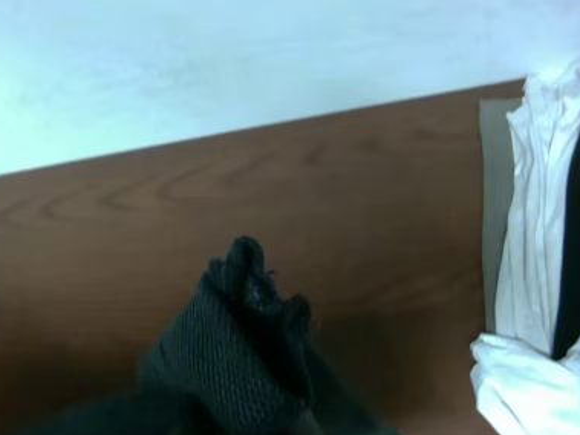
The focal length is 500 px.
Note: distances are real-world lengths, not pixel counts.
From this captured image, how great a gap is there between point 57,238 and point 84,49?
0.970ft

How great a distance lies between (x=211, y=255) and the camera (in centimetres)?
70.2

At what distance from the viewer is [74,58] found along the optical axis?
2.245ft

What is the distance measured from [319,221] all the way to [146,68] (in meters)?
0.336

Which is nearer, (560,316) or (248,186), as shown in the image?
(560,316)

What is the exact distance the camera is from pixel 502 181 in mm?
685

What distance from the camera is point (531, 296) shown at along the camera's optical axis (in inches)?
22.61

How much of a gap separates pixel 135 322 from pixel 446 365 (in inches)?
15.49

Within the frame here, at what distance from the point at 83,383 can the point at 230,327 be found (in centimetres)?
62.7

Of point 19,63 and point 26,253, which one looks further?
point 26,253

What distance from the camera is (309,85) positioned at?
76.3cm

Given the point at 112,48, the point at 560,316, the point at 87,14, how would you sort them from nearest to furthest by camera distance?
the point at 560,316 → the point at 87,14 → the point at 112,48

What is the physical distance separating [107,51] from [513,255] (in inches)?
23.43

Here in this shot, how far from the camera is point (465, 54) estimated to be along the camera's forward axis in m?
0.742

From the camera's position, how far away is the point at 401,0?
66.2 centimetres

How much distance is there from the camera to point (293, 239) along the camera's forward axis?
2.280 feet

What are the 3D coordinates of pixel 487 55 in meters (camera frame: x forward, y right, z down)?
(0.749, 0.286, -0.236)

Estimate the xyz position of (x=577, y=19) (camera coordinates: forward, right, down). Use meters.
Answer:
(0.711, 0.393, -0.272)

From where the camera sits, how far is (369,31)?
69.4cm

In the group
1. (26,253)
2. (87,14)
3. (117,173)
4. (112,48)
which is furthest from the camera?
(117,173)

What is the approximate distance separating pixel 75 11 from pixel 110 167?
0.912ft

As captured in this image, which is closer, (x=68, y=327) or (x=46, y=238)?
(x=68, y=327)

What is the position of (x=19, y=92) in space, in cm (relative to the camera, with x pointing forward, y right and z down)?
(72.2, -41.6, -19.2)
